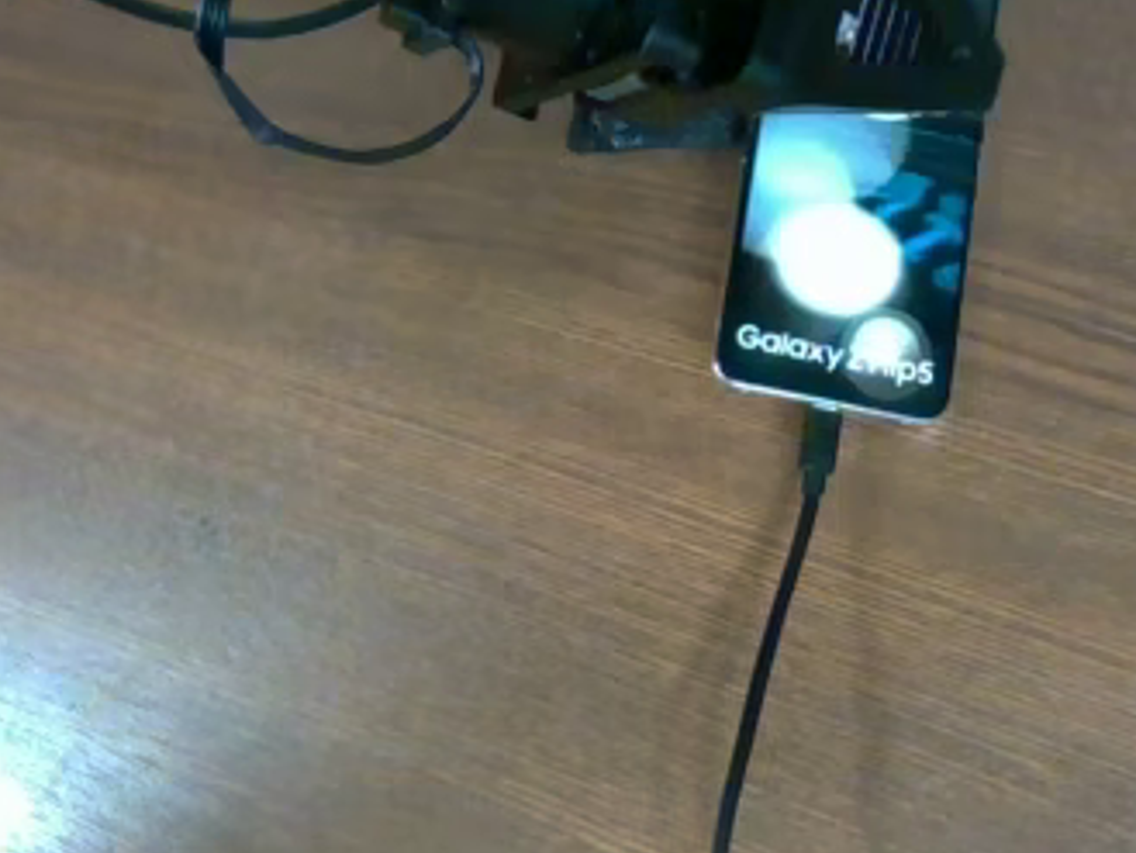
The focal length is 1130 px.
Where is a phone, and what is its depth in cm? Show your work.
Location: (847, 257)
Opposite edges: (736, 242), (963, 270)
Size in pixels = √((963 - 736)² + (270 - 242)²) = 229 px
Physical size ≈ 6.9 cm
Distance from the camera = focal length · physical size / size in pixels = 1130 · 6.9 / 229 = 34.0 cm
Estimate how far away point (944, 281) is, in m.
0.335
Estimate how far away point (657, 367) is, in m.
0.358
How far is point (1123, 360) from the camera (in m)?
0.325
